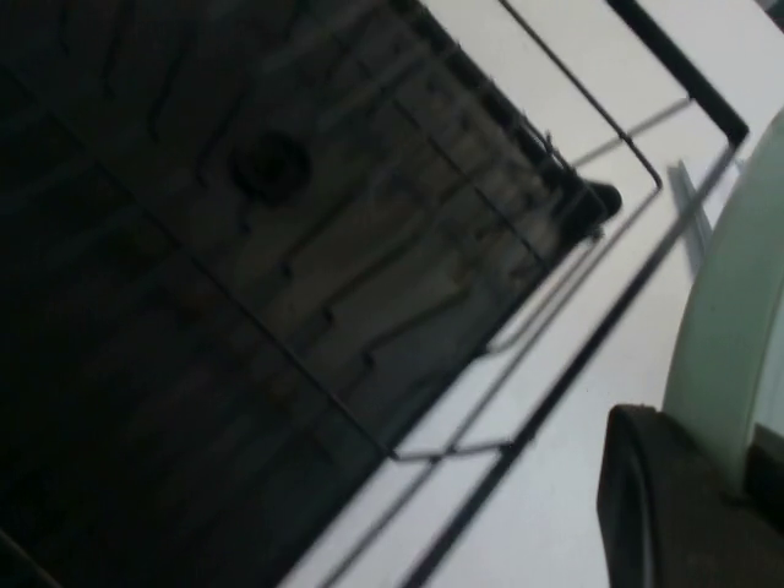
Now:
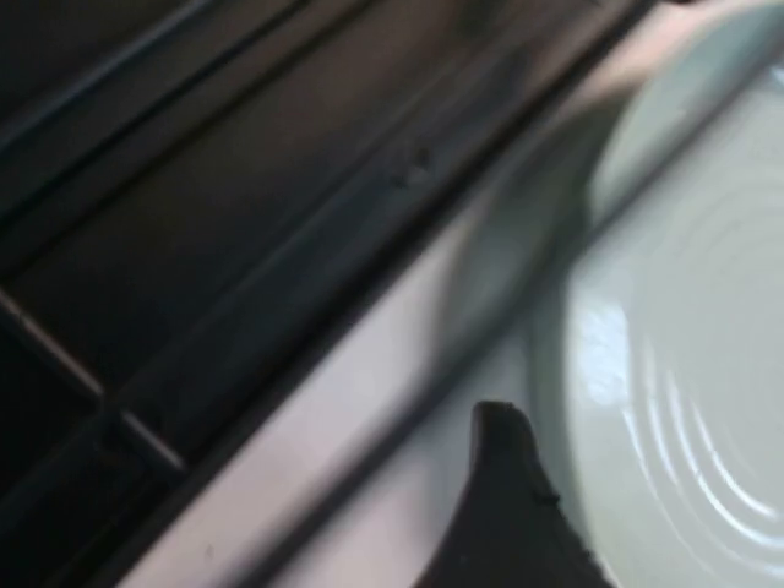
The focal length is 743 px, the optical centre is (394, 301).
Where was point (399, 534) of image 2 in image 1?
out of view
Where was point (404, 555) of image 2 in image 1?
out of view
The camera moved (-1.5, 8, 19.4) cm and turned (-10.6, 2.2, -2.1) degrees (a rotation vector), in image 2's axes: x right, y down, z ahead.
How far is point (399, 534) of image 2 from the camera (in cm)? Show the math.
In image 1: out of view, so can't triangulate
Depth by eye ≈ 16.7 cm
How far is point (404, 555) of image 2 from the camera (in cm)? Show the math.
In image 1: out of view, so can't triangulate
Depth by eye ≈ 16.6 cm
